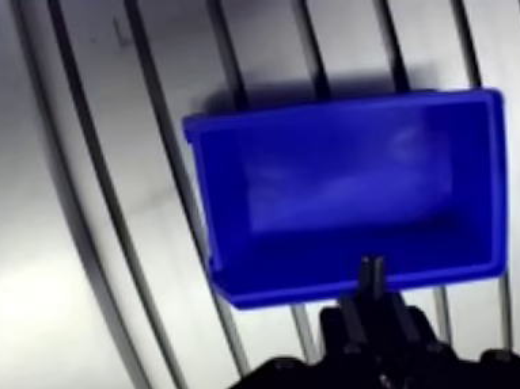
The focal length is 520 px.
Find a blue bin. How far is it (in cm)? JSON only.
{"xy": [341, 180], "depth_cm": 32.7}
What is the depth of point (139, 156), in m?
0.32
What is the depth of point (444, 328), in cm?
36.9
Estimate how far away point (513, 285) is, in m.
0.35
